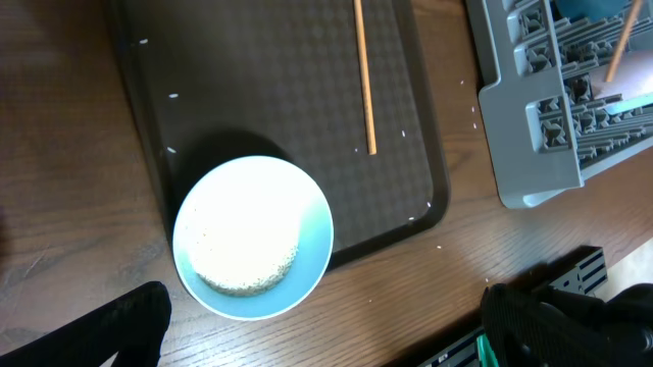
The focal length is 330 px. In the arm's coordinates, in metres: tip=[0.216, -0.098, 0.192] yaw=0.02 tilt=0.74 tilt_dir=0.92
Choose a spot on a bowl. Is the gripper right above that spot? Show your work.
Bowl: pixel (257, 195)
Where the gripper would land: (209, 247)
Gap right in the image ~ 0.036 m
Gap up in the image ~ 0.042 m
Image right, in the arm's axes = (cos(yaw), sin(yaw)) = (cos(0.02), sin(0.02)) = (1.000, 0.020)
Image up, in the arm's axes = (-sin(yaw), cos(yaw)) = (-0.020, 1.000)
Move = gap right * image right + gap up * image up = 0.036 * (1.000, 0.020) + 0.042 * (-0.020, 1.000) = (0.035, 0.043) m
New position = tip + move = (0.216, -0.098) + (0.035, 0.043) = (0.251, -0.055) m
Distance to move = sqrt(0.035**2 + 0.043**2) = 0.055 m
Lined up (within 0.02 m)? 0.055 >= 0.02, so no
